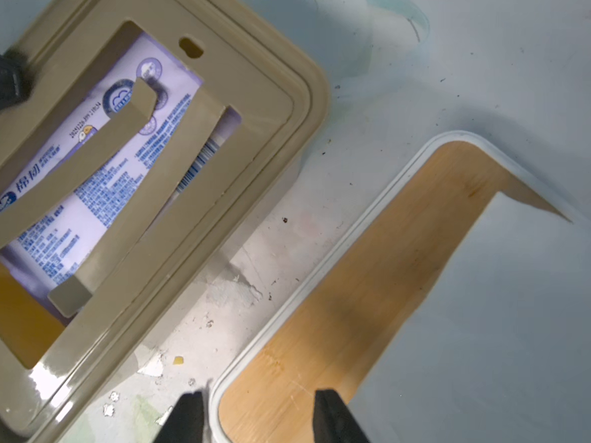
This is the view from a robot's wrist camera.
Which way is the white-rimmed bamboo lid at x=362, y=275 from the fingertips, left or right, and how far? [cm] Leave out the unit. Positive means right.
5.2
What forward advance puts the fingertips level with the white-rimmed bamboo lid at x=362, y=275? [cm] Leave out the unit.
6.6
